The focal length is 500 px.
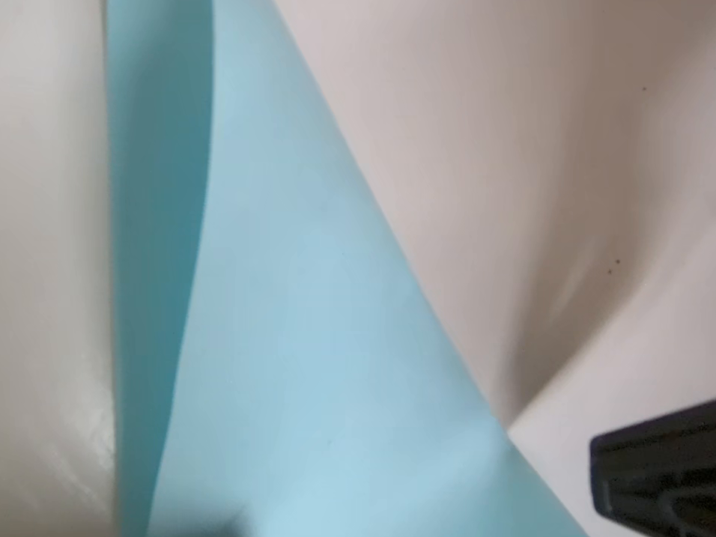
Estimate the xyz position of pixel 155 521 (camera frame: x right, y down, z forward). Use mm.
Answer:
(-37, 43, 83)

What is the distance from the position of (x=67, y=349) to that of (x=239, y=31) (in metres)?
0.06

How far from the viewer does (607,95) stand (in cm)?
16.8

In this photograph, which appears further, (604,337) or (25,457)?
(604,337)

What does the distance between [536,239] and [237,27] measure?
9.9 centimetres

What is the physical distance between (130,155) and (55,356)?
0.03 meters

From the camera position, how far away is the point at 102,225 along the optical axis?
7.1 cm

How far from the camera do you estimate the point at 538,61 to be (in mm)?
141

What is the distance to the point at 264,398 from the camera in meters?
0.10

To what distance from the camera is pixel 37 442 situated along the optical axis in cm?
6.8

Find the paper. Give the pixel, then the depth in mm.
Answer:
(309, 317), 99 mm

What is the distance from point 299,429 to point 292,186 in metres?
0.05

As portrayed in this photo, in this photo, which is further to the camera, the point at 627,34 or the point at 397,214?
the point at 627,34

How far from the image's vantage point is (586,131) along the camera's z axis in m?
0.16

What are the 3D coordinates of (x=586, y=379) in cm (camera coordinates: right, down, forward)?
(6.9, 3.4, 17.8)

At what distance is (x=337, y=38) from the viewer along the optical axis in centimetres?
9.6

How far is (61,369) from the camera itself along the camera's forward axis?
0.229 feet

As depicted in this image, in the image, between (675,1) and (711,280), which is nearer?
(675,1)
